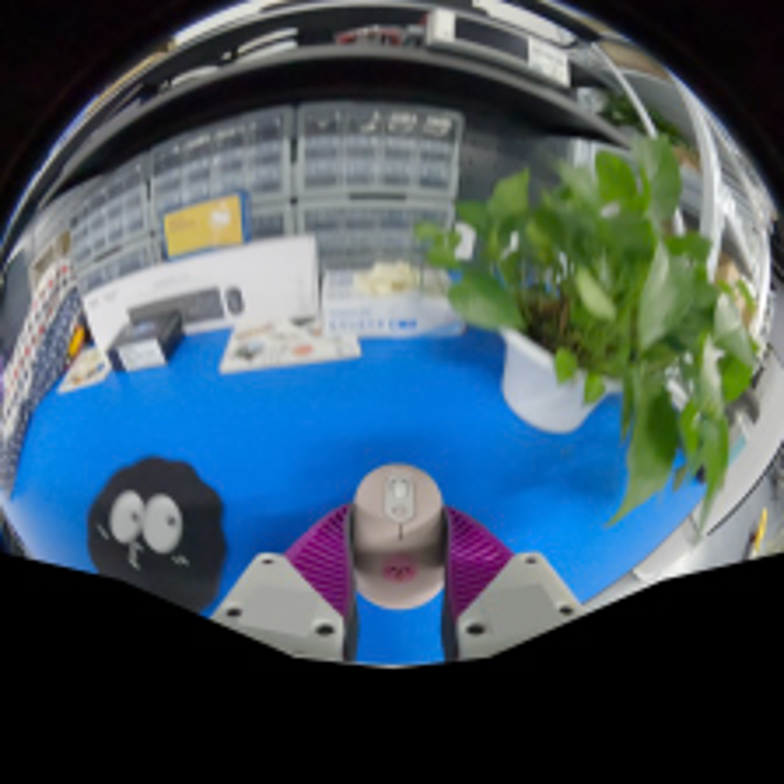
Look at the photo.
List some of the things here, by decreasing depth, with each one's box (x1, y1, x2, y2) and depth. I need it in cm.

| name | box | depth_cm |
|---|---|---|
| clear plastic drawer organizer | [298, 200, 455, 270] | 49.5 |
| white keyboard box | [84, 234, 318, 350] | 45.0 |
| white paper booklet | [220, 322, 360, 374] | 43.7 |
| clear plastic drawer organizer | [294, 102, 466, 200] | 37.4 |
| small black box | [108, 312, 182, 371] | 36.9 |
| yellow box | [164, 196, 245, 256] | 36.2 |

